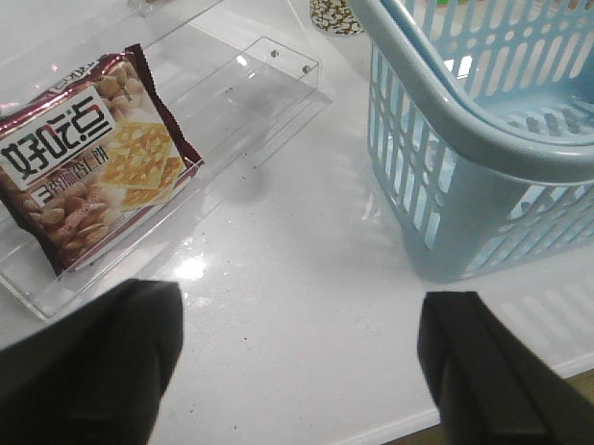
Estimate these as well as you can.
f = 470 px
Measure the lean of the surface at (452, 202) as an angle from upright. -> 7°
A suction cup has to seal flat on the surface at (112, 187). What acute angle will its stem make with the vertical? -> 75°
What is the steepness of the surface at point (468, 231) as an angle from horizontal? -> 83°
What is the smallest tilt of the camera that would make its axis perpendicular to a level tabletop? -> 35°
